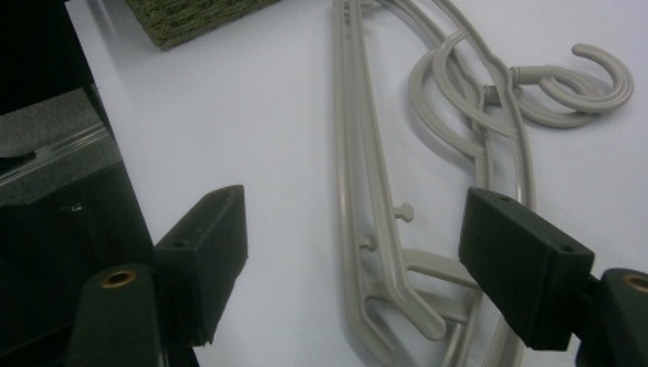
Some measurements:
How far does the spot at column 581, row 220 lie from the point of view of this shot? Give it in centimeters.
19.1 cm
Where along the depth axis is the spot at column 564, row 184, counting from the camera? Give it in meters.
0.206 m
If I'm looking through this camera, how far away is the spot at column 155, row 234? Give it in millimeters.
216 mm
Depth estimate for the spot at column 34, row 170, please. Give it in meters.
1.169 m
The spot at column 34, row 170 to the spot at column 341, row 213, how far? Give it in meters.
1.414 m
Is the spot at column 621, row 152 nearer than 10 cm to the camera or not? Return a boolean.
false
